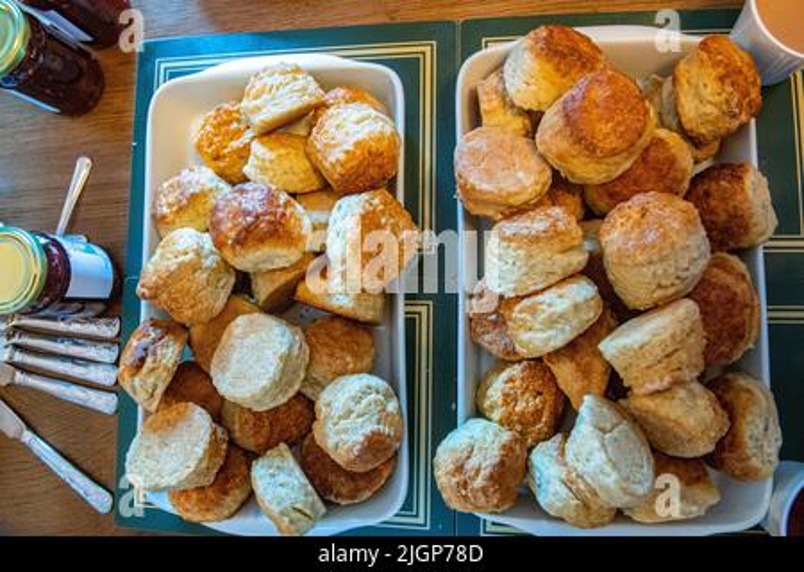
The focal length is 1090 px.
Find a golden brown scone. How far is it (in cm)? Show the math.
Location: (597, 127)
Edge pixels: (552, 165), (640, 92)
Size in pixels = √((640 - 552)² + (165 - 92)²) = 114 px
Physical size ≈ 7.6 cm
Depth = focal length × physical size / size in pixels = 1090 × 7.6 / 114 = 72.7 cm
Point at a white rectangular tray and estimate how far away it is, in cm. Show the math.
Location: (470, 269)
Edge pixels: (581, 29), (645, 533)
Size in pixels = √((645 - 581)² + (533 - 29)²) = 508 px
Physical size ≈ 36.3 cm
Depth = focal length × physical size / size in pixels = 1090 × 36.3 / 508 = 77.9 cm
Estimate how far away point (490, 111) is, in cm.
77.8
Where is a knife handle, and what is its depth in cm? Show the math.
Location: (70, 474)
Edge pixels: (24, 433), (111, 508)
Size in pixels = √((111 - 24)² + (508 - 433)²) = 115 px
Physical size ≈ 9.3 cm
Depth = focal length × physical size / size in pixels = 1090 × 9.3 / 115 = 88.1 cm
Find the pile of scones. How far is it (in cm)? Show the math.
Location: (613, 286)
Edge pixels: (603, 54), (606, 522)
Size in pixels = √((606 - 603)² + (522 - 54)²) = 468 px
Physical size ≈ 31.8 cm
Depth = focal length × physical size / size in pixels = 1090 × 31.8 / 468 = 74.1 cm
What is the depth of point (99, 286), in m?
0.878
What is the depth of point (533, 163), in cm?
75.1
